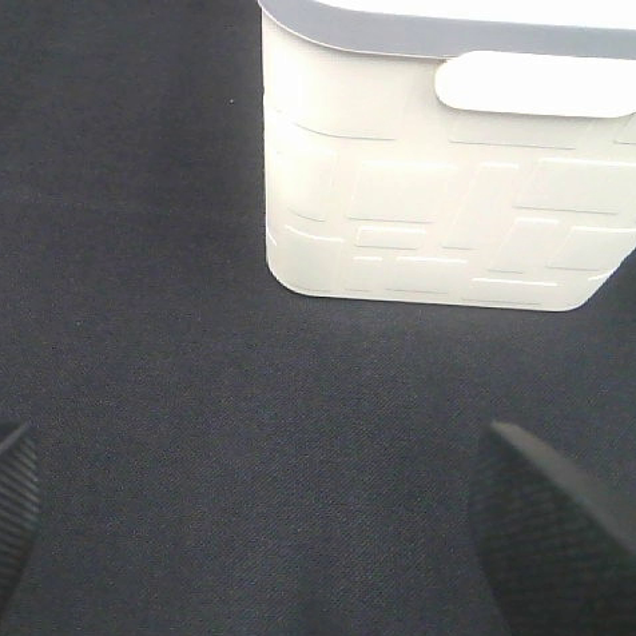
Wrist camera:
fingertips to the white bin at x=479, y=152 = 11 cm to the right, 2 cm up, 21 cm forward.
